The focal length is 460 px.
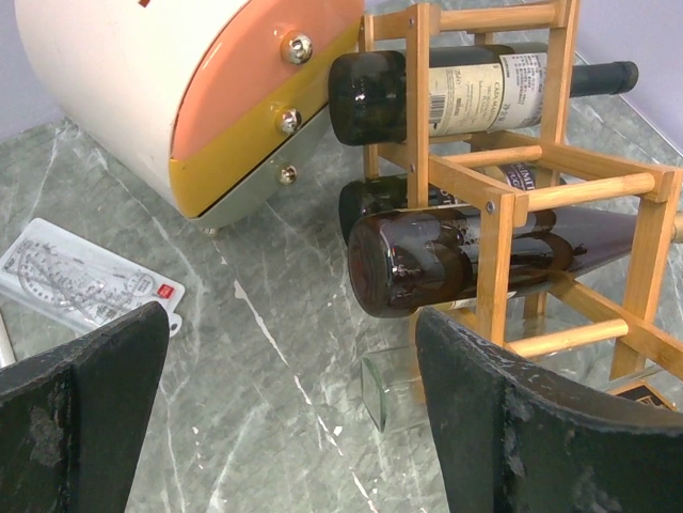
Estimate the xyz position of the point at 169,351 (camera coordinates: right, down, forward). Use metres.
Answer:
(-0.163, 0.089, 0.423)

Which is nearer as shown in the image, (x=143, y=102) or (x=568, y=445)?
(x=568, y=445)

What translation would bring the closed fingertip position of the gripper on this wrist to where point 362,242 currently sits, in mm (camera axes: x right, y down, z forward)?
(30, -28, 163)

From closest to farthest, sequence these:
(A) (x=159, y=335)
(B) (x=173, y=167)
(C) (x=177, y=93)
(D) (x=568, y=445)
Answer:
(D) (x=568, y=445), (A) (x=159, y=335), (C) (x=177, y=93), (B) (x=173, y=167)

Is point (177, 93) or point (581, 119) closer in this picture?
point (177, 93)

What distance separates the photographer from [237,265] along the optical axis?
1.539 ft

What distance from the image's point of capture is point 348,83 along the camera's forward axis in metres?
0.364

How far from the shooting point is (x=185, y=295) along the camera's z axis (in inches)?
17.58

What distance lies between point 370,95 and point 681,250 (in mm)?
458

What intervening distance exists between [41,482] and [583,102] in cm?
74.0

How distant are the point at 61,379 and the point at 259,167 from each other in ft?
1.131

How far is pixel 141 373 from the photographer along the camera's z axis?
12.3 centimetres

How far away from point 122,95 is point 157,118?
3.5cm

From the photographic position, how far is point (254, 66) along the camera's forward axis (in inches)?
12.05

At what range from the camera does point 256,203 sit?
0.463 metres

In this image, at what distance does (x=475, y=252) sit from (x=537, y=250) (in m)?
0.064

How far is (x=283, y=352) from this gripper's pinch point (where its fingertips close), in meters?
0.306

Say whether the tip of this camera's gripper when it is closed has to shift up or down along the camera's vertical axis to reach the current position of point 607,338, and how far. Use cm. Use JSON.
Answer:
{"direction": "down", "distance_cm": 3.8}

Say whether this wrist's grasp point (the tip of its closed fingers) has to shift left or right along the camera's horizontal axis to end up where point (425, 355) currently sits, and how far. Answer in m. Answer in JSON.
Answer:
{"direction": "right", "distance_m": 0.041}

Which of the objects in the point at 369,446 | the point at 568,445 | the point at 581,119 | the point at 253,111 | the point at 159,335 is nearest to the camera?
the point at 568,445

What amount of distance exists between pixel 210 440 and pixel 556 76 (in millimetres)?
418

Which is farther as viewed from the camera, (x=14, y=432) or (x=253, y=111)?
(x=253, y=111)

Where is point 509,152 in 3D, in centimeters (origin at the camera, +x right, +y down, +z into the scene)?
(13.3, -8.3, 37.8)

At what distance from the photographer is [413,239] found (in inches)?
11.85

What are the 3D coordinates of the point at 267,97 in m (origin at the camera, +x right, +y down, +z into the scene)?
(-0.057, -0.120, 0.346)

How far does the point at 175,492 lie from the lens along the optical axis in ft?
1.240

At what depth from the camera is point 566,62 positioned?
365mm
